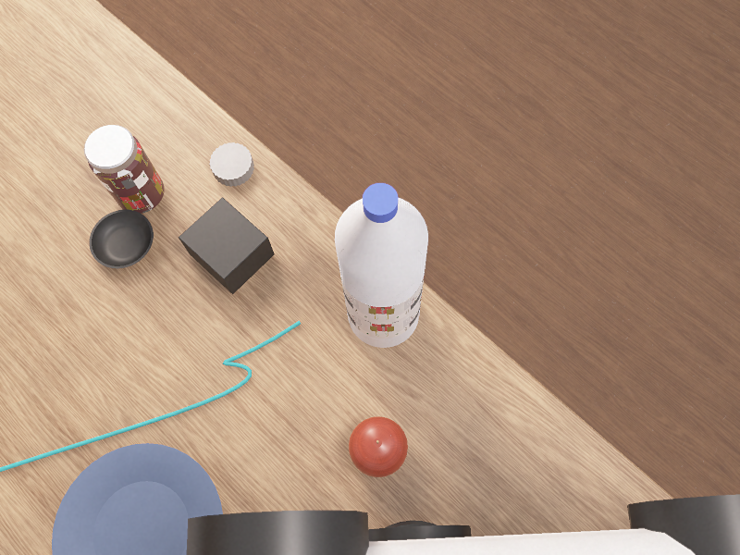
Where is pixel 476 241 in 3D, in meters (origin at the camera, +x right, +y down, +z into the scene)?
(0.257, -0.086, 1.793)

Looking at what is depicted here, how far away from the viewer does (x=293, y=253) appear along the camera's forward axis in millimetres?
948

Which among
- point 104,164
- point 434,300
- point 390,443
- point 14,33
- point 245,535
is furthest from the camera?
point 14,33

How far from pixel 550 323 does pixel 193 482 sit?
3.540 ft

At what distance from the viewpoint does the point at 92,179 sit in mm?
993

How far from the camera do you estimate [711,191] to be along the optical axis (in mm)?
1825

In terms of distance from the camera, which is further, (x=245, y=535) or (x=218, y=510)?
(x=218, y=510)

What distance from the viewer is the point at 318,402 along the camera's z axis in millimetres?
880

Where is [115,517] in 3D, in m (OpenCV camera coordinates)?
(-0.286, 0.269, 0.836)

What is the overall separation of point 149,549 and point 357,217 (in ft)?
1.489

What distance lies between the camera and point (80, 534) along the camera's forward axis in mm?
826

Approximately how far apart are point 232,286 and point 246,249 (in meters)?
0.053

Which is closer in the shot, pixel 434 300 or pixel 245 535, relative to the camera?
pixel 245 535

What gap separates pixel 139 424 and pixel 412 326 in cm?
33.9

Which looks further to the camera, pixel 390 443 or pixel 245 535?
pixel 390 443

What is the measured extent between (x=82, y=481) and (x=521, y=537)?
570mm

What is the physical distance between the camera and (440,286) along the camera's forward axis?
5.760 feet

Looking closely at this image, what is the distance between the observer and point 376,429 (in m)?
0.809

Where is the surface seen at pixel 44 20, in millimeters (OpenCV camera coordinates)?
(-475, -375, 1089)

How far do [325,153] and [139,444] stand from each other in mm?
1165

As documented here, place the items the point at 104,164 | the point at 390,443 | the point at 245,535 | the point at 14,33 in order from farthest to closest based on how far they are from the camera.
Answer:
the point at 14,33 → the point at 104,164 → the point at 390,443 → the point at 245,535

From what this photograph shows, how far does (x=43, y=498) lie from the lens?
2.786 ft

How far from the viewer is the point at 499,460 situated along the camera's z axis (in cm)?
85.1
